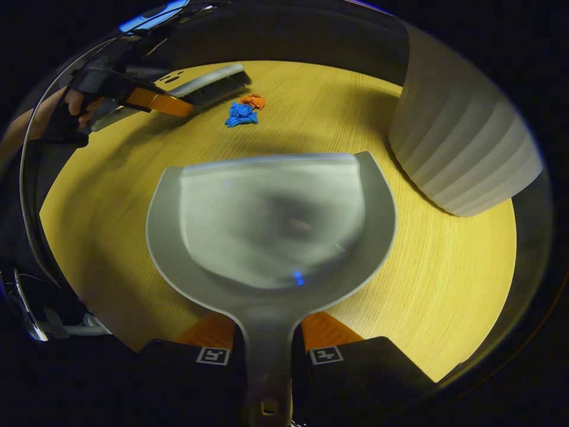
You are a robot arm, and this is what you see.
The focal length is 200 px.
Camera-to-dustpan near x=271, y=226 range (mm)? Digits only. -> 158
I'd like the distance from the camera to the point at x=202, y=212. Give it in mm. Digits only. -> 161
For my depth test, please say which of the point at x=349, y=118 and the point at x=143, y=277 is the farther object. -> point at x=349, y=118
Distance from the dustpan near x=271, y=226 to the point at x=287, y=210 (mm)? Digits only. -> 21
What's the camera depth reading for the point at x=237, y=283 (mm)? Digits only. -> 138
